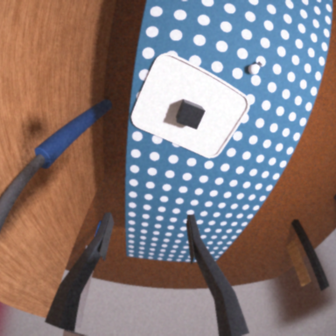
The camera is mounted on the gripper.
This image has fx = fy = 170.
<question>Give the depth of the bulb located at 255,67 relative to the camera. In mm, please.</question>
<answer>That's 319 millimeters.</answer>
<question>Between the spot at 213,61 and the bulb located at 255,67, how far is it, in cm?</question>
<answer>Somewhere around 10.5 centimeters.</answer>
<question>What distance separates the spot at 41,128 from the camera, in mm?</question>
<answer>The depth is 476 millimeters.</answer>
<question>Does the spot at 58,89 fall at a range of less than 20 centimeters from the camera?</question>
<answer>no</answer>
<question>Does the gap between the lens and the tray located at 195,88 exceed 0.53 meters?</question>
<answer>no</answer>
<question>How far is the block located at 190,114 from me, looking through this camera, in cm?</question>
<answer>Roughly 36.7 centimeters from the viewpoint.</answer>
